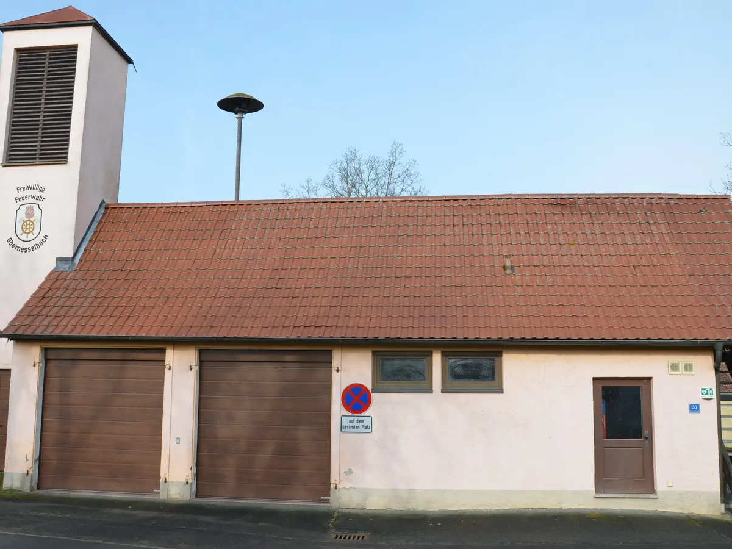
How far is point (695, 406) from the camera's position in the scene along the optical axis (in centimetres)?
1110

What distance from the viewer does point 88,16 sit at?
15.0 meters

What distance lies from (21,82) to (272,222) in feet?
22.5

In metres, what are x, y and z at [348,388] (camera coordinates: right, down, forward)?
(-0.31, 1.98, 11.48)

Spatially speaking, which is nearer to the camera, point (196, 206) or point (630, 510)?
point (630, 510)

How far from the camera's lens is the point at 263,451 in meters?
11.8

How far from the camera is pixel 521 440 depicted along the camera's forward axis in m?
11.1

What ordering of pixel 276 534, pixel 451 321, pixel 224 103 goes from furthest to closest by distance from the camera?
pixel 224 103 > pixel 451 321 > pixel 276 534

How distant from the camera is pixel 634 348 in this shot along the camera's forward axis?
37.0ft

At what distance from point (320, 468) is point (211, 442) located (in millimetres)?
2054

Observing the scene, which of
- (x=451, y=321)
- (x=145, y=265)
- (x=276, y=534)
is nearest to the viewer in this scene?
(x=276, y=534)

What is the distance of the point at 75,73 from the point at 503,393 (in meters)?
11.7

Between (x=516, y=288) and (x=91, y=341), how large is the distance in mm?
7957

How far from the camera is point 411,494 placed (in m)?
11.1

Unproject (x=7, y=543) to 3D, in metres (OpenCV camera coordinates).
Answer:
(-4.84, 3.64, 8.88)

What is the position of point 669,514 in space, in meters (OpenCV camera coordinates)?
(4.94, 3.91, 10.78)

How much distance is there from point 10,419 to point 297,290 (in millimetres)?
5862

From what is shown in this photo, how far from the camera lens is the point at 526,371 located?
11320mm

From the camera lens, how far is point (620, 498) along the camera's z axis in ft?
35.9

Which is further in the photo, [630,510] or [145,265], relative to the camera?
[145,265]

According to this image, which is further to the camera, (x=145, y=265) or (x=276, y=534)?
(x=145, y=265)

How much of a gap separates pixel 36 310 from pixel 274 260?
4.62m

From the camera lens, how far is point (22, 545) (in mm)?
8828
